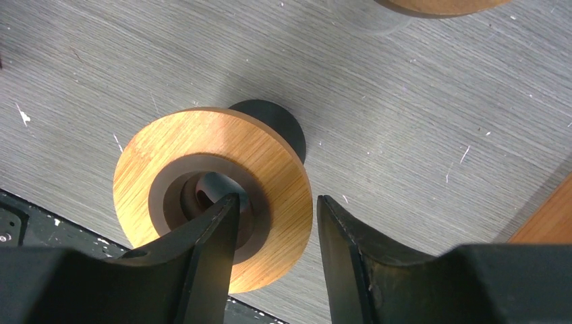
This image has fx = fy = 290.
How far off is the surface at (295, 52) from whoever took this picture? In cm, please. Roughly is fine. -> It's roughly 25 cm from the lens.
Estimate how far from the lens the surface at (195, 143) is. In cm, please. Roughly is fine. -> It's 13 cm away.
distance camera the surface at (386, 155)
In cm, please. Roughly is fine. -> 27 cm, roughly.
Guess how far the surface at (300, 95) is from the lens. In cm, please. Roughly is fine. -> 26 cm.
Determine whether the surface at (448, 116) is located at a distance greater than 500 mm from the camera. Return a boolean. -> False
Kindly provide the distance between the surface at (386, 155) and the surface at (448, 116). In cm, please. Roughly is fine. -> Best guess: 6 cm.
